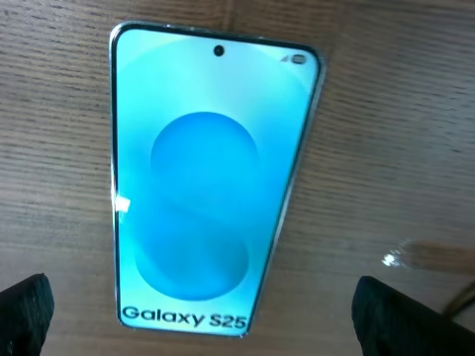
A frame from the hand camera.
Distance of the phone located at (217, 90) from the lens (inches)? 4.3 inches
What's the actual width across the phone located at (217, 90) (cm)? 7.0 centimetres
